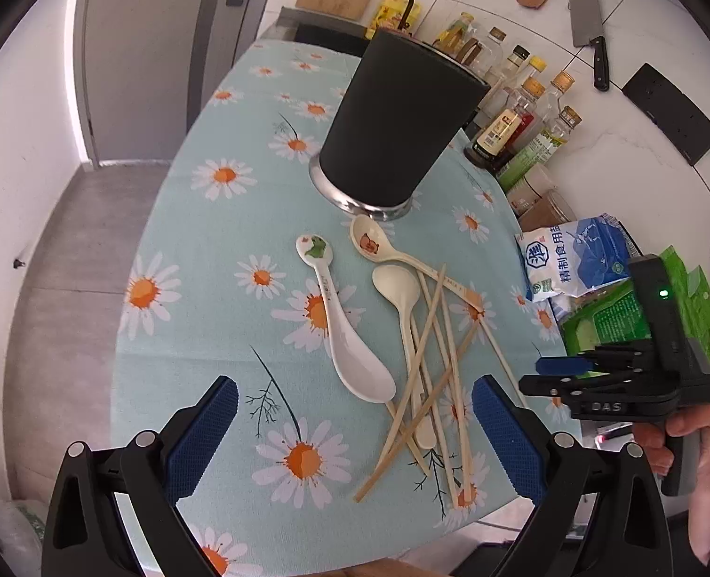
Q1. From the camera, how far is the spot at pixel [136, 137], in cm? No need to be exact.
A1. It's 103 centimeters away.

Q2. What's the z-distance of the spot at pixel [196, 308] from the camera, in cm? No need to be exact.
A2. Estimated at 18 centimeters.

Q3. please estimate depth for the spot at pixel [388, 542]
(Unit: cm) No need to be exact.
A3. It's 14 centimeters away.

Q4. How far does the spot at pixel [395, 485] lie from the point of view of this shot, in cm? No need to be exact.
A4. 17 centimeters from the camera.

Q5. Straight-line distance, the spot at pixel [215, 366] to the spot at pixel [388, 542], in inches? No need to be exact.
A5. I'd say 7 inches.

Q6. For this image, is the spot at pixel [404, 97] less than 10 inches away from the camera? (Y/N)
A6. Y

